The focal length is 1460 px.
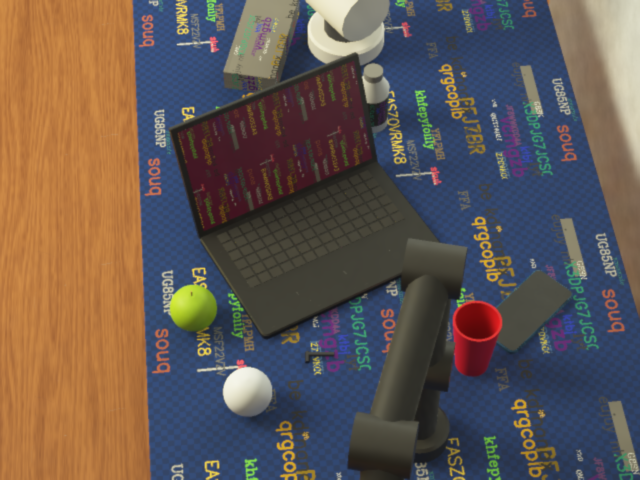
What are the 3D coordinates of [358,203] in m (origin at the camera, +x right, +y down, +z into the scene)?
(0.059, -0.056, 2.231)

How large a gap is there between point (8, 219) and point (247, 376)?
1.36 metres

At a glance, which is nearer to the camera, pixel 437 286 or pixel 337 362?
pixel 437 286

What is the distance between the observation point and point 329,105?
86.49 inches

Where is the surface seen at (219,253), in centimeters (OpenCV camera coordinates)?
(-14.9, 2.0, 217.5)

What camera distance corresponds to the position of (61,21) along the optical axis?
356.6cm

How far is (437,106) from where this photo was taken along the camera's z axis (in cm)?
237.2

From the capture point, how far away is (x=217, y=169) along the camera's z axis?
2.15 m

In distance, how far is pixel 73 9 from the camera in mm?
3592

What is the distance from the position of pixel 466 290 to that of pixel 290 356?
0.28 m

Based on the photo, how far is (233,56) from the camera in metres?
2.39

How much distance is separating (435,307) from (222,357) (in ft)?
1.62

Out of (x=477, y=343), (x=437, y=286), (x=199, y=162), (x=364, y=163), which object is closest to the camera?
(x=437, y=286)

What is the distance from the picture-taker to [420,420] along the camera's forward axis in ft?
6.27

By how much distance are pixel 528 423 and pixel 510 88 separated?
633 millimetres

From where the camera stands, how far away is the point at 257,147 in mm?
2170

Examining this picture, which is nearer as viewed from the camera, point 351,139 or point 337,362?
point 337,362
